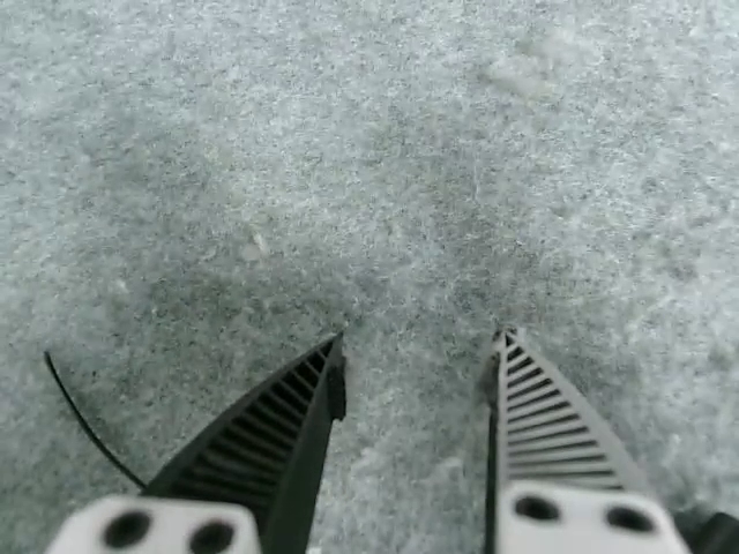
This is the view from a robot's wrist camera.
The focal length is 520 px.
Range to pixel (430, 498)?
It's roughly 16.6 cm from the lens.
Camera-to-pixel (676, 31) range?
Roughly 24.4 cm from the viewpoint.
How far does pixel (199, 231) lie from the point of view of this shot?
Close to 20.6 cm.
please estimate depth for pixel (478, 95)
Roughly 23.1 cm from the viewpoint.
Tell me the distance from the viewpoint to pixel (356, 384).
18.0 cm from the camera.
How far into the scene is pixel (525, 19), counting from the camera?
That's 24.8 cm.
